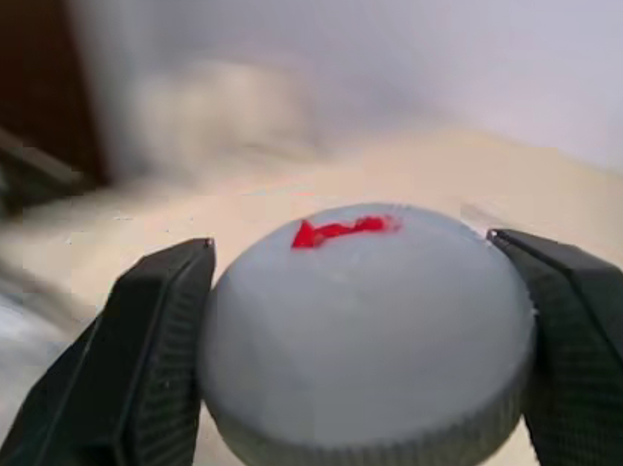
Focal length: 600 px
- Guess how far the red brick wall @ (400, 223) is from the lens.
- I'd need a view that shows the red brick wall, and this one doesn't.
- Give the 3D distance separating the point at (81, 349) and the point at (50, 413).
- The estimated distance from the point at (50, 413) to the point at (81, 349) is 0.3 inches.
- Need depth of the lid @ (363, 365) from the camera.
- Seen from the camera, the lid @ (363, 365) lies at a depth of 2.9 inches.
